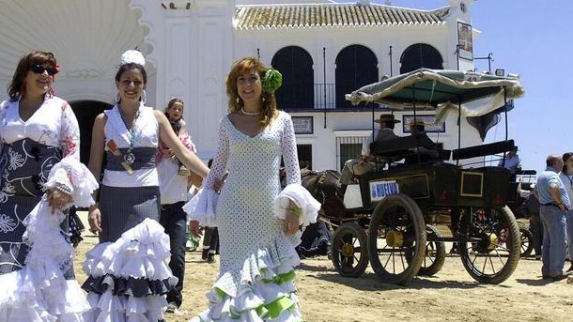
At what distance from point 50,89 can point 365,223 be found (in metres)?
5.84

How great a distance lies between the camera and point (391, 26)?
23.6 metres

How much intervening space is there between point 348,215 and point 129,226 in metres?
5.71

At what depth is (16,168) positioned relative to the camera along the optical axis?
12.6 feet

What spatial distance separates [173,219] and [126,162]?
1.49m

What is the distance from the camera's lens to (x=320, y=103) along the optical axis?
929 inches

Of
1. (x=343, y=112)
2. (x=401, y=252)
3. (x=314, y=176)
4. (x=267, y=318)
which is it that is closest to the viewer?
(x=267, y=318)

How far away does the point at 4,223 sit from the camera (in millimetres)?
3775

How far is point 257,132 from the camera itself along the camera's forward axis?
13.2ft

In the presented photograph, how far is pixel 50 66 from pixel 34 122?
1.28 ft

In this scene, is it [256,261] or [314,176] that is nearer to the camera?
[256,261]

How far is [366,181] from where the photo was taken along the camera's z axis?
8.62 meters

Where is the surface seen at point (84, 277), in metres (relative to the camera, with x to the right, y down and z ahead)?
(-2.34, 1.35, 7.63)

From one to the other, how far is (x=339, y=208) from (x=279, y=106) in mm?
13282

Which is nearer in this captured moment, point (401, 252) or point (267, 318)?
point (267, 318)

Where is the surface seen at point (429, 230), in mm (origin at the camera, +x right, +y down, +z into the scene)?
(1694, 823, 8068)

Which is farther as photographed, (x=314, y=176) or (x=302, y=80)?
(x=302, y=80)

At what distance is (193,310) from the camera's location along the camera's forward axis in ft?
19.3

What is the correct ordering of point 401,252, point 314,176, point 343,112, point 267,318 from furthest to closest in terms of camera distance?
point 343,112
point 314,176
point 401,252
point 267,318

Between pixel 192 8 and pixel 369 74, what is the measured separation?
6.63 meters

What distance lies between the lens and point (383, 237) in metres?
8.32

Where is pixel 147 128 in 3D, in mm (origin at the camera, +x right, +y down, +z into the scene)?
(-880, -209, 4197)

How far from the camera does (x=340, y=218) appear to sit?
9.89 m
